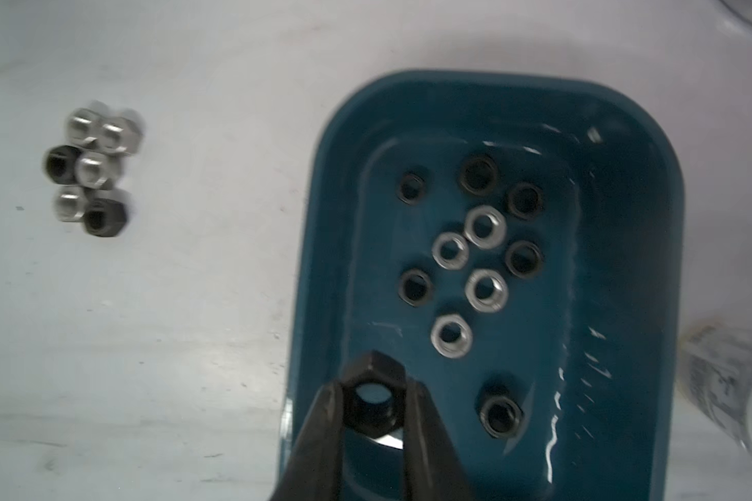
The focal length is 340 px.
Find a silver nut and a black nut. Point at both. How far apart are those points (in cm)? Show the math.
Silver nut: pixel (97, 168), depth ≈ 24.2 cm
Black nut: pixel (104, 220), depth ≈ 23.8 cm
Difference across the image ≈ 3.4 cm
Depth difference = 24.2 - 23.8 = 0.4 cm
Distance = sqrt(difference across the image^2 + depth difference^2) = sqrt(3.4^2 + 0.4^2) = 3.4 cm
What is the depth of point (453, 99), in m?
0.18
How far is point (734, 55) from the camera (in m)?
0.21
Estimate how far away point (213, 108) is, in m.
0.24
